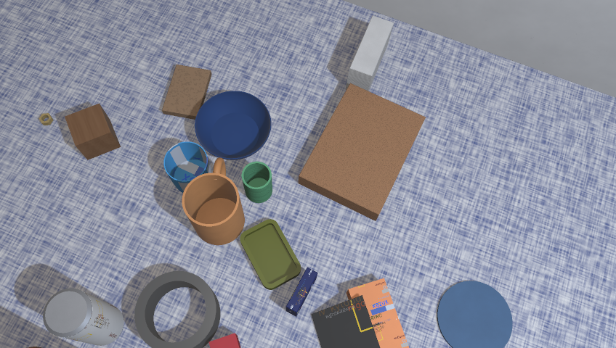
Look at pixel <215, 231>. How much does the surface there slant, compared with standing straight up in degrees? 0 deg
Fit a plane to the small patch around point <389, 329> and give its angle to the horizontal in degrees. 0 deg
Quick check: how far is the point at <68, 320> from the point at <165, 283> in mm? 131 millimetres
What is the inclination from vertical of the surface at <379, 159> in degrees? 90 deg
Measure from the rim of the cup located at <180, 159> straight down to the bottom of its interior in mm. 57 millimetres
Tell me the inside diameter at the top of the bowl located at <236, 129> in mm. 109 millimetres
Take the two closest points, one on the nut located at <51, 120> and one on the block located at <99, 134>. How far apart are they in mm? 43 millimetres
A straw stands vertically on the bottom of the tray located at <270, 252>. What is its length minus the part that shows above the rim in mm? 8 millimetres
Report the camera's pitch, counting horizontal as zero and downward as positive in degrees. 68 deg
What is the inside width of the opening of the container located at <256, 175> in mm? 35 millimetres
